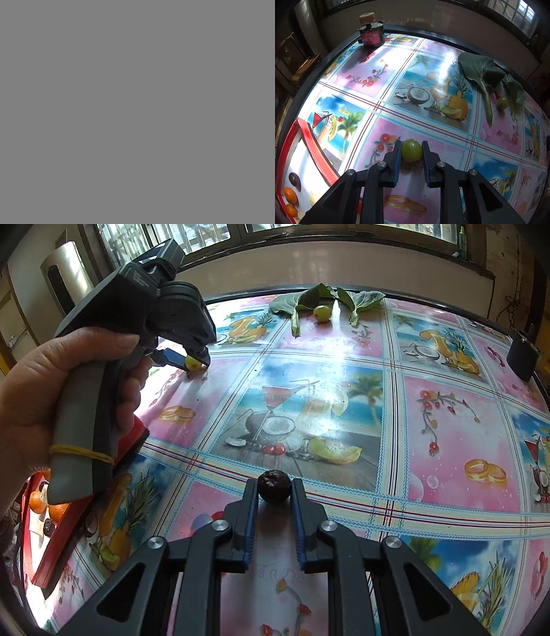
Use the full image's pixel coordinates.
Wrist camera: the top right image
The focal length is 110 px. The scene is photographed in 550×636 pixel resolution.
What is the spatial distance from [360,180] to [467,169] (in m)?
0.122

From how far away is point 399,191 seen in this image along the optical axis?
0.098 m

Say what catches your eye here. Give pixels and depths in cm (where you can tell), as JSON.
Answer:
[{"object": "tabletop", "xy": [381, 81], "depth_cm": 16.2}, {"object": "green fruit", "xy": [412, 150], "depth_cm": 10.3}, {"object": "red tray", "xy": [314, 143]}]

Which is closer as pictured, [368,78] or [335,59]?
[368,78]

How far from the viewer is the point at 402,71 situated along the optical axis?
17.3 centimetres

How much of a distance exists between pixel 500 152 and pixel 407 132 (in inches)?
5.89

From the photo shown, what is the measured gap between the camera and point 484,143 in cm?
12.4

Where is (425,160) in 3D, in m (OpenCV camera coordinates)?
(0.011, 0.042, 0.086)

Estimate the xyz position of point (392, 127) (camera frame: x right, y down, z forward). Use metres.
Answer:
(-0.025, 0.020, 0.132)

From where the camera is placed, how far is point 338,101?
0.479ft

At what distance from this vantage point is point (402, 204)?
9.1 cm

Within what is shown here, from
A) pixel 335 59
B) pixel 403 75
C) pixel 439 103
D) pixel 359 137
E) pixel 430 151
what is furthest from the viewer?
pixel 335 59

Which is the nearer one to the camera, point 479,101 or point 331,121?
point 331,121

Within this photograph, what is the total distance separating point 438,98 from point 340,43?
0.334m

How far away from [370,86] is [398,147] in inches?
4.29

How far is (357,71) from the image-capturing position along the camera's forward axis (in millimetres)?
174

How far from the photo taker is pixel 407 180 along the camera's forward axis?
0.344 feet

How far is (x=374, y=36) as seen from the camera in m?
0.182
